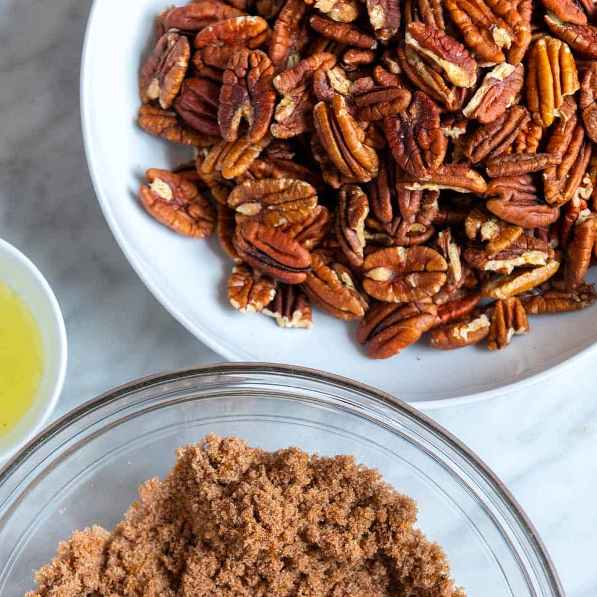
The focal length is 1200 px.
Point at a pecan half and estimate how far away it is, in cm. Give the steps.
Pixel: (247, 96)
Endpoints: (233, 142), (253, 51)
Apparent span = √((253 − 233)² + (142 − 51)²) = 93 px
Physical span ≈ 3.1 cm
Distance = focal length × physical span / apparent span = 1200 × 3.1 / 93 = 40.0 cm
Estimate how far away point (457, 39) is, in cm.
38.4
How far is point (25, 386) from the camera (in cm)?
42.9
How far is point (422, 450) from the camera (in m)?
0.41
